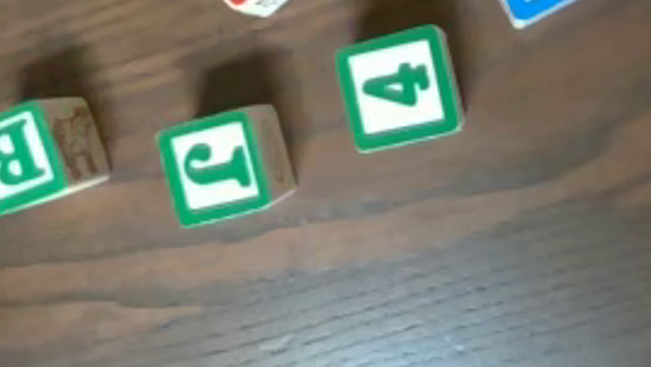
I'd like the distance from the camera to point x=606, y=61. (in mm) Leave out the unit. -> 235
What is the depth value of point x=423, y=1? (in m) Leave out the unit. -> 0.243
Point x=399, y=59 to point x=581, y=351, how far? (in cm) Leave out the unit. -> 10.8
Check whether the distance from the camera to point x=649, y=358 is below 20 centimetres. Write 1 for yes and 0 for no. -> 0
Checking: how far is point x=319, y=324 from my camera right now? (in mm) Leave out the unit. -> 264
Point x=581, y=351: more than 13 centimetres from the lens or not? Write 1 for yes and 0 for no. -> 1
